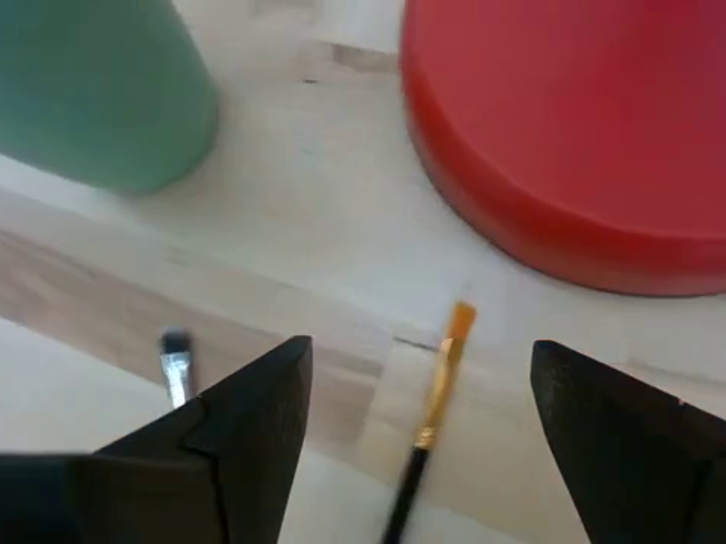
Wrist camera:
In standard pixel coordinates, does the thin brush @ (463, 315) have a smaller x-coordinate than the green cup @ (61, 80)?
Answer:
no
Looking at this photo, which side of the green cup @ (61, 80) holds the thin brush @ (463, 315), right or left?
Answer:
right
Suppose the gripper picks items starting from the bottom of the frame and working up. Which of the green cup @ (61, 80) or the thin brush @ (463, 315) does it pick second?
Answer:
the green cup
